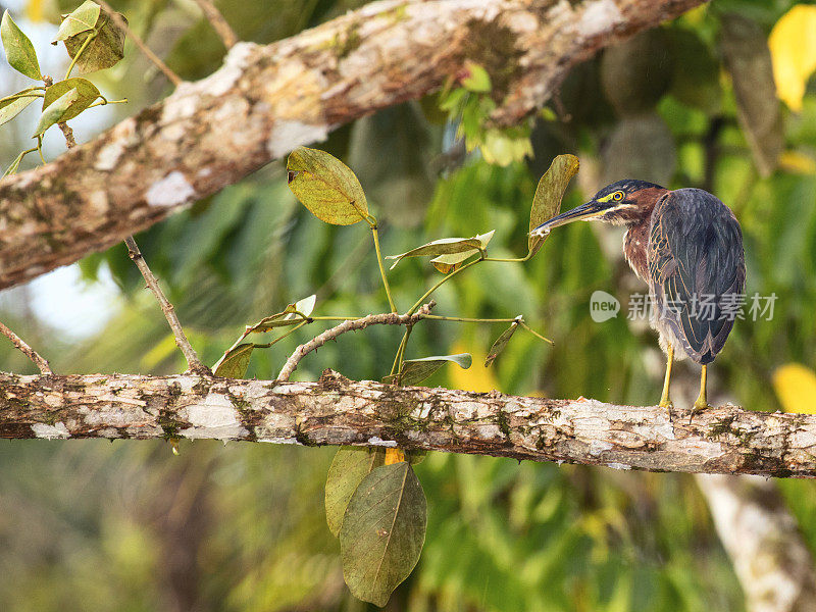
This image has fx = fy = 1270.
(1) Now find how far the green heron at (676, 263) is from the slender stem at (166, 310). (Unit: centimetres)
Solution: 43.6 centimeters.
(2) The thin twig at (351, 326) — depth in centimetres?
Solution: 108.6 centimeters.
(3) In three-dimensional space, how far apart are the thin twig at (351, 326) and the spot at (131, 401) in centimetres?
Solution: 20.1 centimeters.
